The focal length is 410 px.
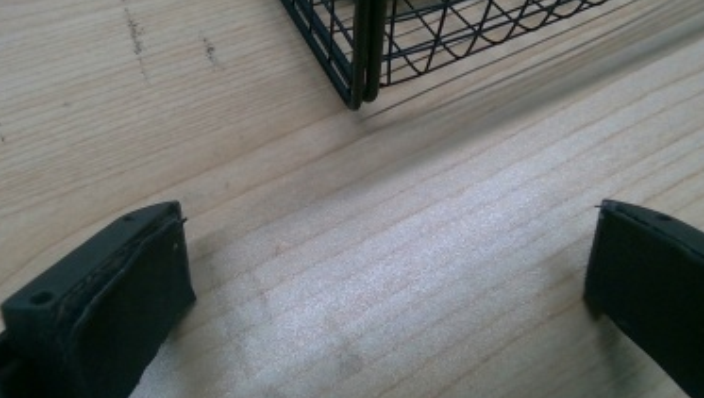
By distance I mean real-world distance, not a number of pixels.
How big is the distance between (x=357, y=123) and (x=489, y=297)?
58 mm

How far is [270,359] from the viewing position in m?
0.091

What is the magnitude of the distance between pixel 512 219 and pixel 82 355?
0.094 m

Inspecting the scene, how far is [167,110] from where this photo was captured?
0.119m

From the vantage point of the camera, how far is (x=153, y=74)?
12.5 cm

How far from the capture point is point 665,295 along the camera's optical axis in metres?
0.072

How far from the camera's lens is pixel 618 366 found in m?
0.091

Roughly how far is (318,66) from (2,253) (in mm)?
98

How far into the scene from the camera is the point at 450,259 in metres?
0.101

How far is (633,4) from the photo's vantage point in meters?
0.141

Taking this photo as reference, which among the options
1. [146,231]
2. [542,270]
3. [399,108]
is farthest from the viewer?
[399,108]

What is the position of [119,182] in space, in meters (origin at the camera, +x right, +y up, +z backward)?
(-0.063, 0.005, -0.109)

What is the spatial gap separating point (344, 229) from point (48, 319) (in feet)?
0.215

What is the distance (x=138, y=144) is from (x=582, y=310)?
0.402 ft

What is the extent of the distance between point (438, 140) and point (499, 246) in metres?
0.034

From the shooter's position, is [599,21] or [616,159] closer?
[616,159]

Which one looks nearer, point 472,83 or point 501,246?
point 501,246

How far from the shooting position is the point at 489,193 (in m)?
0.109

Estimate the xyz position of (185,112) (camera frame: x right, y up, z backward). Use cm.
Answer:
(-4.9, 2.6, -11.9)

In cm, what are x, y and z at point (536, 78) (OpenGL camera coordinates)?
(5.7, 3.7, -12.6)

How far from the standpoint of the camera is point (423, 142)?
0.116m

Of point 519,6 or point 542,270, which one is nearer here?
point 542,270

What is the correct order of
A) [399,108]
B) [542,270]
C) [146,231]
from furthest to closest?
[399,108], [542,270], [146,231]
